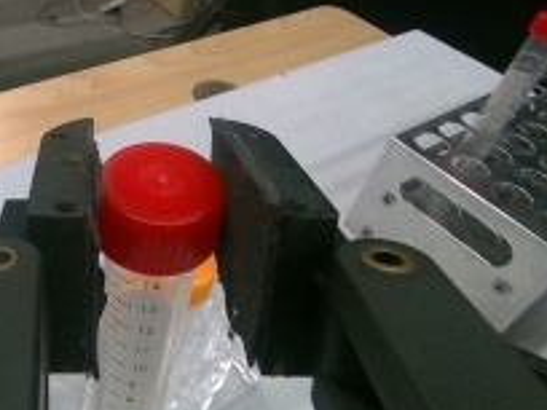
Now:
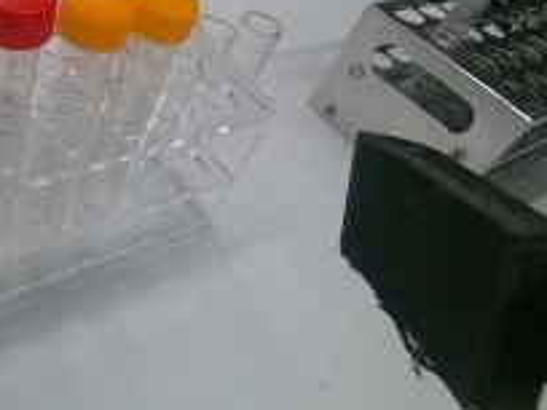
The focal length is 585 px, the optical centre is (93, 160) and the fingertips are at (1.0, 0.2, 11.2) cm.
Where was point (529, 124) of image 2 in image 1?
out of view
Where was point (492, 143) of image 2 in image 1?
[534, 279]
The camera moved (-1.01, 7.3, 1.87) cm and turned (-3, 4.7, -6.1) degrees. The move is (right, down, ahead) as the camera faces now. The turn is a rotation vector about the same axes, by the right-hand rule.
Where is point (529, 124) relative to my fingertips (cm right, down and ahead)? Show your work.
Match in image 1: out of view, so can't triangulate
Estimated depth ≈ 27.1 cm
Right of the camera ≈ 20.5 cm
Down from the camera ≈ -1.7 cm
Offset = (right, down, depth) − fingertips = (20.5, -1.7, 27.1) − (1.0, 0.2, 11.2) = (19.5, -1.9, 15.9) cm
Would the fingertips close on that exact spot? no
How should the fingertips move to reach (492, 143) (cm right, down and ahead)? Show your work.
Match in image 1: (534, 279)
Lens distortion: small
Without the rotation = (534, 279) rotated by (3, -4.7, 6.1) degrees = (447, 283)
Parallax in y = 283 − 143 = 140 px
Pixels from centre = 283 − 160 = 123 px
Depth = (focal length × move down − pixels from centre × move ahead) / parallax = (585 × 7.3 − 123 × 1.87) / 140 = (4270.5 − 230.01) / 140 = 4040.49 / 140 = 28.9 cm
Right of the camera ≈ 19.9 cm
Down from the camera ≈ -0.9 cm
Offset = (right, down, depth) − fingertips = (19.9, -0.9, 28.9) − (1.0, 0.2, 11.2) = (18.9, -1.1, 17.7) cm
Would the fingertips close on that exact spot? no
